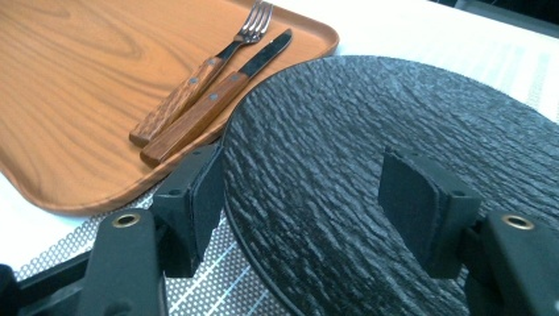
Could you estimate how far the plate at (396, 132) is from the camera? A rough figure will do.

18 centimetres

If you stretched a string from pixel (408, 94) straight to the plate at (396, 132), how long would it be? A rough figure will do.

4 centimetres

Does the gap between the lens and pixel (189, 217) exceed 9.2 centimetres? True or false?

false

